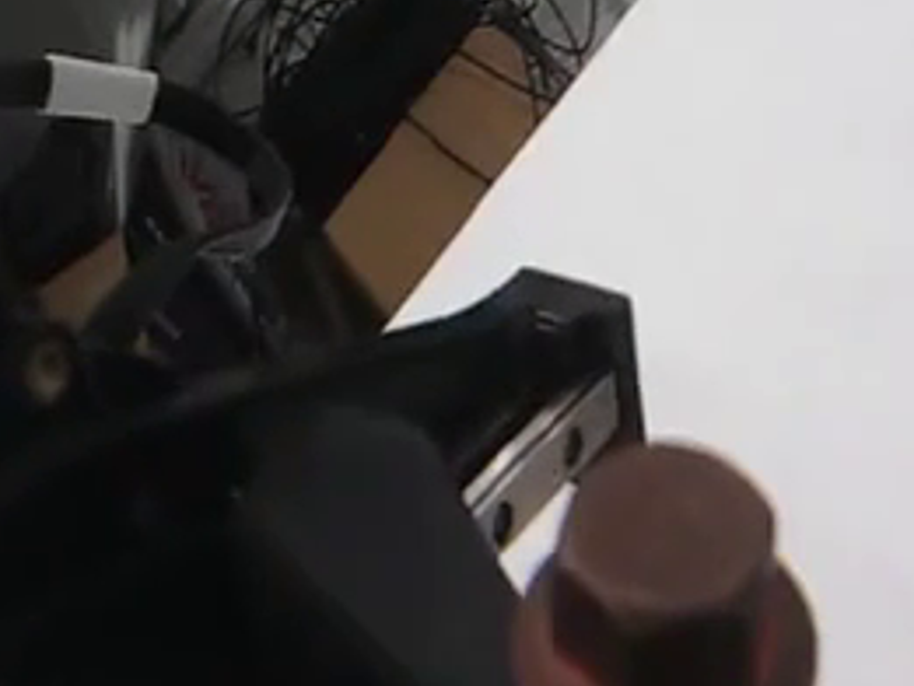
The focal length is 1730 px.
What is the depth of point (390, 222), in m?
1.09
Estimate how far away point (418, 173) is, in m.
1.11
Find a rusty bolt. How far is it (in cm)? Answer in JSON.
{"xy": [660, 628], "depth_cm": 8.6}
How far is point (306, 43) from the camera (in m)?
1.30
